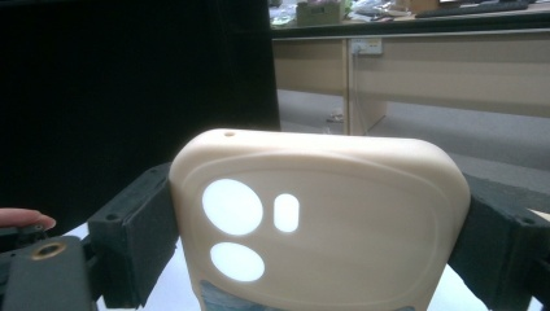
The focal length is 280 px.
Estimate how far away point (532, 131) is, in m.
1.758
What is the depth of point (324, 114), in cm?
238.0
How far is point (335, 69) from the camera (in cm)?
173.8
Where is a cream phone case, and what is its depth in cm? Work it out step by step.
Pixel: (318, 219)
Endpoints: (178, 220), (463, 220)
Apparent size = 463 - 178 = 285 px
True size: about 8.1 cm
Depth = focal length * true size / apparent size = 280 * 8.1 / 285 = 8.0 cm
